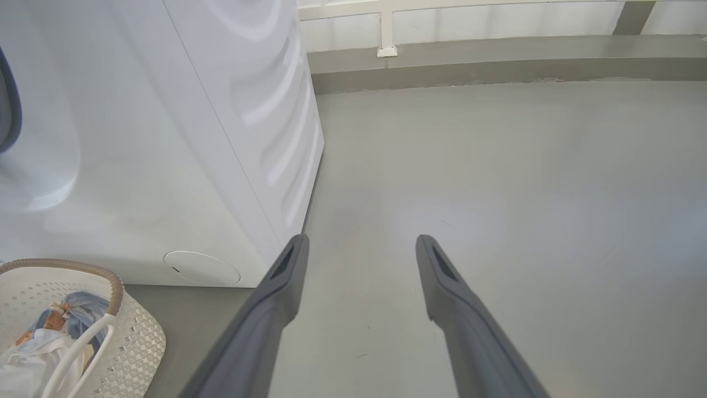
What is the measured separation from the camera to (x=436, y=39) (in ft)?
3.303

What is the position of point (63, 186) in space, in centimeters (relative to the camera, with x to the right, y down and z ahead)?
(-33.7, -1.5, 29.6)

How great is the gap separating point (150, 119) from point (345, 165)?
47.3 cm

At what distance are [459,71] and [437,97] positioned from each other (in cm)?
12.5

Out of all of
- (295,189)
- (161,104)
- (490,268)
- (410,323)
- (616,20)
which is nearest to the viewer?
(161,104)

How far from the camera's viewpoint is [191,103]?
23.2 cm

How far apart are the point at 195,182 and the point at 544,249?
1.684 ft

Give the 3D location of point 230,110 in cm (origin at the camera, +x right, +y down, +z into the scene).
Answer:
(-13.1, -9.4, 28.6)

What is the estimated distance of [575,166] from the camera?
1.839ft

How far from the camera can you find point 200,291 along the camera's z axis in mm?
465

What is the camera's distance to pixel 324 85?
93.3cm

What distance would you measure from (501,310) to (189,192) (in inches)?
16.83

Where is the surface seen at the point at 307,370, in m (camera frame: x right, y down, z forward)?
(-0.061, 0.230, 0.358)

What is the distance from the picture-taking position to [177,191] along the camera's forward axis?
27.7 centimetres

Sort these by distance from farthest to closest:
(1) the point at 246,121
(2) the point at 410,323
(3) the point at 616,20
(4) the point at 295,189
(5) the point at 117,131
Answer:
(3) the point at 616,20
(4) the point at 295,189
(2) the point at 410,323
(1) the point at 246,121
(5) the point at 117,131

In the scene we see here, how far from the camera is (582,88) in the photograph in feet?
2.550

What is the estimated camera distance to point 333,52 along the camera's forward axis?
3.414 feet

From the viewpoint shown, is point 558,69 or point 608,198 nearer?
point 608,198

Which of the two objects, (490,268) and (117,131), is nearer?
(117,131)

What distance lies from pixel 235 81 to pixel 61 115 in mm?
162

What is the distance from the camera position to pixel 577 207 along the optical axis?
0.488 m

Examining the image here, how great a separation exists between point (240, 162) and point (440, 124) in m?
0.583
